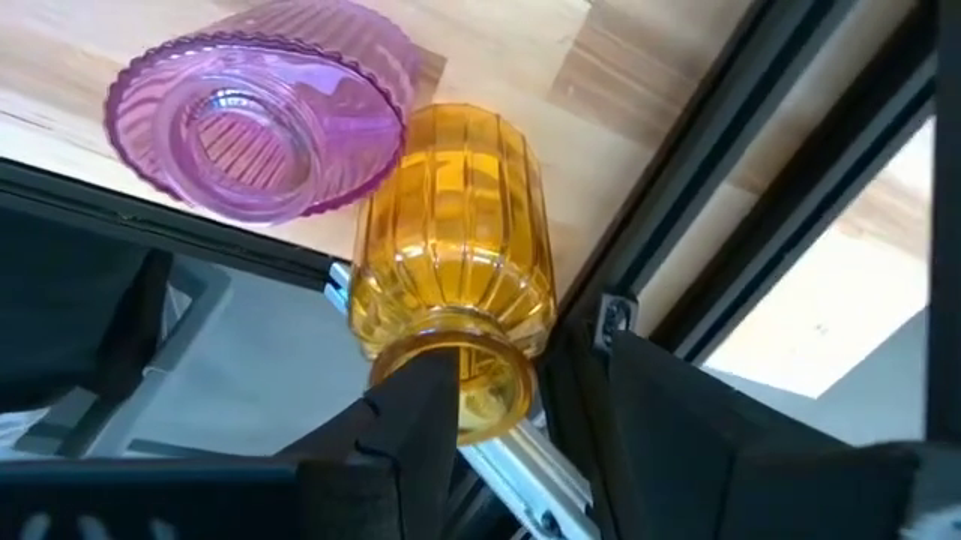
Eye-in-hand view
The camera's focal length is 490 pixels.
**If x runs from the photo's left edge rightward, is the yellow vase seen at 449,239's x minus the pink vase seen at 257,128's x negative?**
no

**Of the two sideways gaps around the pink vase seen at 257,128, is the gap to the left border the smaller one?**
yes

